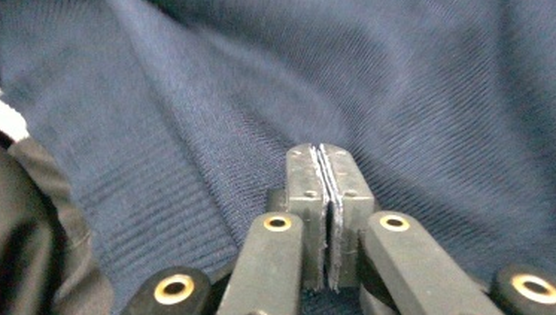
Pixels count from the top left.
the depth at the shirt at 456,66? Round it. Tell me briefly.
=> The range from the camera to the shirt at 456,66 is 6 inches.
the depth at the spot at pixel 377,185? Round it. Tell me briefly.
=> The range from the camera to the spot at pixel 377,185 is 5 inches.
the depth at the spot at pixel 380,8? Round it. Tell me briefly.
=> The range from the camera to the spot at pixel 380,8 is 7 inches.
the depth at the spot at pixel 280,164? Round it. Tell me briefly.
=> The range from the camera to the spot at pixel 280,164 is 5 inches.
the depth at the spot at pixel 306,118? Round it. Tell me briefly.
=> The range from the camera to the spot at pixel 306,118 is 6 inches.
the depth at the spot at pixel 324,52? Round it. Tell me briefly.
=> The range from the camera to the spot at pixel 324,52 is 6 inches.
